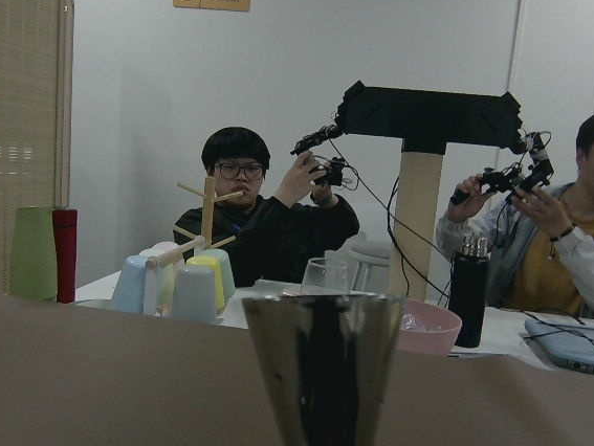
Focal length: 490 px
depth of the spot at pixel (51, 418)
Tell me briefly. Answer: Looks like 0.42 m.
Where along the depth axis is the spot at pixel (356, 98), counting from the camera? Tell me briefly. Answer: 1.22 m.
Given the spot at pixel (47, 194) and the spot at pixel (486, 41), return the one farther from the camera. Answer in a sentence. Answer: I'd go with the spot at pixel (486, 41).
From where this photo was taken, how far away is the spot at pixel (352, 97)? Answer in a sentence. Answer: That's 1.22 m.
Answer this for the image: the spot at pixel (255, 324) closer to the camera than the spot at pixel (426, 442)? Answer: Yes
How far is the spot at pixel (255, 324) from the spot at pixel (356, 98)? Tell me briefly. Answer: Roughly 1.15 m in a straight line.
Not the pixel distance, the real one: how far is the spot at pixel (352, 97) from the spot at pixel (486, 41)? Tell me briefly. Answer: Around 1.53 m, point to point.
